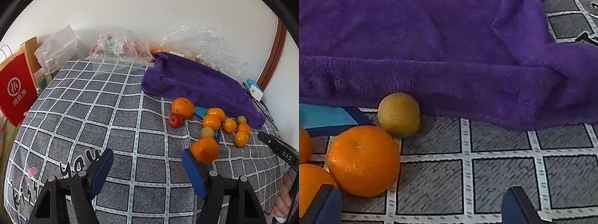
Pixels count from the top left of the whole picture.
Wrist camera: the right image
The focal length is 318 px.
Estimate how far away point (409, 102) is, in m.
0.190
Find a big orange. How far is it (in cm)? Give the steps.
Location: (364, 153)
Edges: (325, 161), (400, 161)
Apparent size = 400 - 325 = 75 px
True size: about 4.1 cm
Depth = focal length * true size / apparent size = 318 * 4.1 / 75 = 17.4 cm
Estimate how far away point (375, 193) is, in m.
0.165
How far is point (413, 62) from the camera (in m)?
0.188
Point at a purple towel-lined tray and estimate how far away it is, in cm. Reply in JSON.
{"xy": [374, 27], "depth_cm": 27.0}
